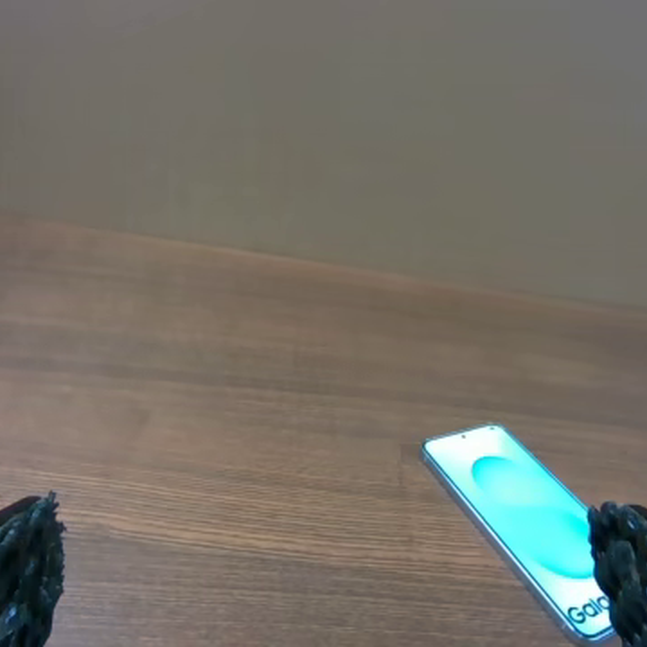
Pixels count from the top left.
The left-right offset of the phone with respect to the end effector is 4.1 in to the right.
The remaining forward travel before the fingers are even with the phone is 7.8 in.
